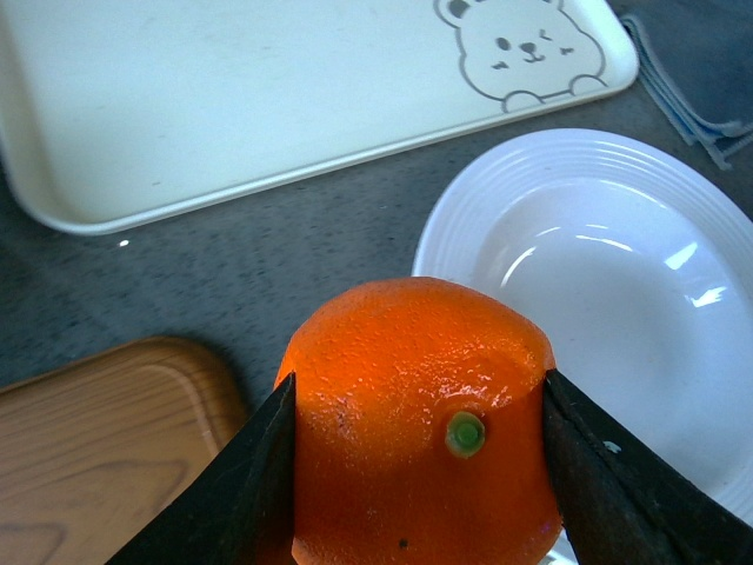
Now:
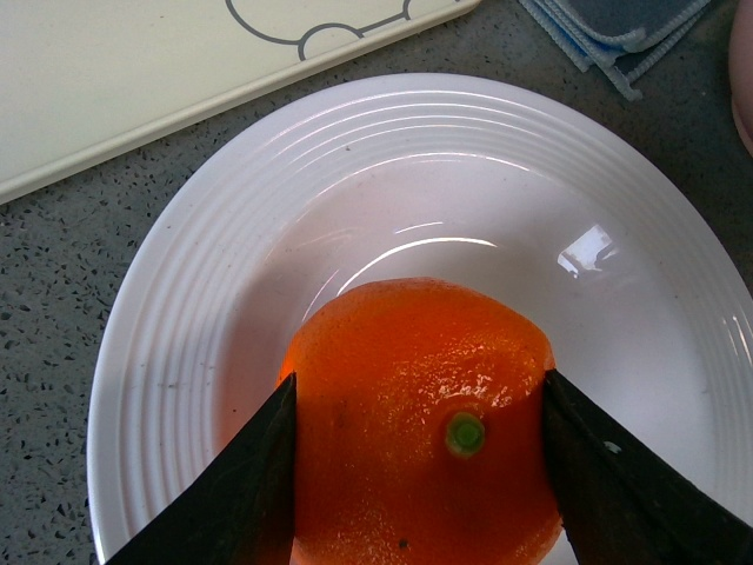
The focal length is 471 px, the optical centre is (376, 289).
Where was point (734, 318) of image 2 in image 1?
out of view
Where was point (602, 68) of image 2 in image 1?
[704, 145]
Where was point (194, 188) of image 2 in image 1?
[466, 174]
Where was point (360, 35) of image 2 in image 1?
[541, 101]
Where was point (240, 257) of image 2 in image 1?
[484, 217]
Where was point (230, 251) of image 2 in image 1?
[480, 212]
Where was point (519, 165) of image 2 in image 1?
[647, 195]
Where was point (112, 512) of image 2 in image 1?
hidden
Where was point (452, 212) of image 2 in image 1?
[598, 218]
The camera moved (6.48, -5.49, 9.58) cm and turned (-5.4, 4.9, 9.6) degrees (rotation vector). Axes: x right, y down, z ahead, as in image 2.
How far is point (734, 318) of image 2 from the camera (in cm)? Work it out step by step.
Match in image 1: out of view, so can't triangulate
Depth by eye ≈ 16.9 cm
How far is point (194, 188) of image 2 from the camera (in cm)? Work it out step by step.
Match in image 1: (466, 174)
Lens distortion: small
With the camera's turn undone = (466, 174) rotated by (5.4, -4.9, -9.6) degrees = (403, 117)
Shift in x = 403 − 194 = 209 px
Pixels from centre = 403 − 376 = 27 px
Depth = (focal length × move right − pixels from centre × move ahead) ÷ shift = (471 × 6.48 − 27 × 9.58) ÷ 209 = (3052.08 − 258.66) ÷ 209 = 2793.42 ÷ 209 = 13.4 cm
